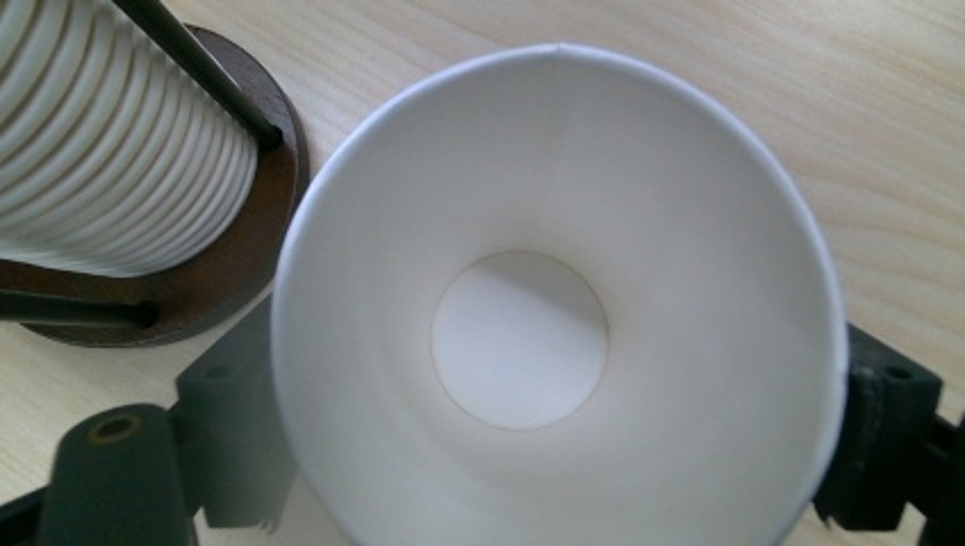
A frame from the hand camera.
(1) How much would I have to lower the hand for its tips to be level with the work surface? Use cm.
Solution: approx. 4.2 cm
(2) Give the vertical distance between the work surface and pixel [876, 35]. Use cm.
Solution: approx. 0.0 cm
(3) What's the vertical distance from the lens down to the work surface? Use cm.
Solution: approx. 15.4 cm
